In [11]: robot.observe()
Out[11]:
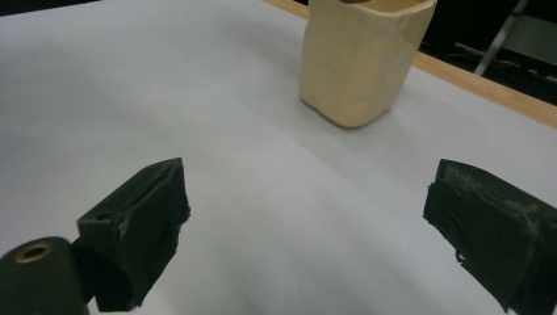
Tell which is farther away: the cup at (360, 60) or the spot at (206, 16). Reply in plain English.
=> Given the cup at (360, 60) and the spot at (206, 16), the farther one from the lens is the spot at (206, 16).
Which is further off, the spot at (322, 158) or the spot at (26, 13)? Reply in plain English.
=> When the spot at (322, 158) and the spot at (26, 13) are compared by camera distance, the farther is the spot at (26, 13).
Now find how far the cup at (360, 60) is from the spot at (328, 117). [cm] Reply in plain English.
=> Going straight from the spot at (328, 117) to the cup at (360, 60) covers 6.9 centimeters.
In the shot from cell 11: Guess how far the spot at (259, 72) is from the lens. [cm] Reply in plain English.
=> The camera sees the spot at (259, 72) at a depth of 34.2 centimeters.
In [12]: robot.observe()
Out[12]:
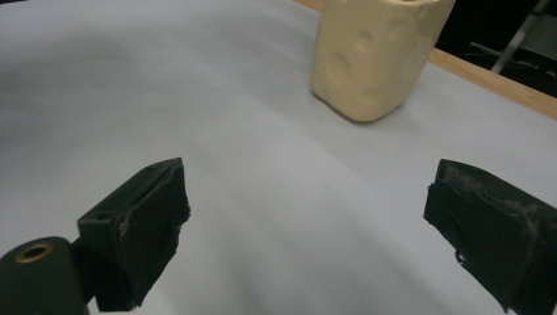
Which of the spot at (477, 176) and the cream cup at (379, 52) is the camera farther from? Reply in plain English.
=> From the camera's viewpoint, the farther of the spot at (477, 176) and the cream cup at (379, 52) is the cream cup at (379, 52).
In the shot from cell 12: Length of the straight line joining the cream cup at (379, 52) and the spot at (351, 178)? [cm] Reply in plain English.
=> The vector from the cream cup at (379, 52) to the spot at (351, 178) has a length of 9.7 centimeters.
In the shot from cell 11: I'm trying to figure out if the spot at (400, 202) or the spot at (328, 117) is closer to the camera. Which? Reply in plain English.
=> Of the spot at (400, 202) and the spot at (328, 117), the camera is closer to the spot at (400, 202).
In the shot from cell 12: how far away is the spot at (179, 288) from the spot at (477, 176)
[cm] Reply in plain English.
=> The Euclidean distance from the spot at (477, 176) to the spot at (179, 288) measures 15.6 centimeters.
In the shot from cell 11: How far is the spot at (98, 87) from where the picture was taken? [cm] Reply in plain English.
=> The spot at (98, 87) lies at roughly 30.2 centimeters from the camera.
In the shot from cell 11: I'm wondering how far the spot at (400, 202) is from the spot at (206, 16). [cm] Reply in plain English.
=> Straight-line distance, the spot at (206, 16) to the spot at (400, 202): 39.9 centimeters.
